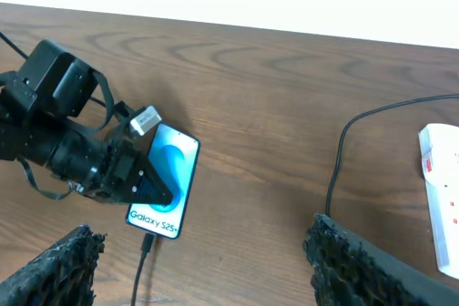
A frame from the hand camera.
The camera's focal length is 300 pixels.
If the image were mistakenly rotated 180 degrees, which side of centre would the white power strip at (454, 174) land on, left or right? -> left
If a tool sweeps the white power strip leftward in the camera image, does the white power strip get closer to the phone? -> yes
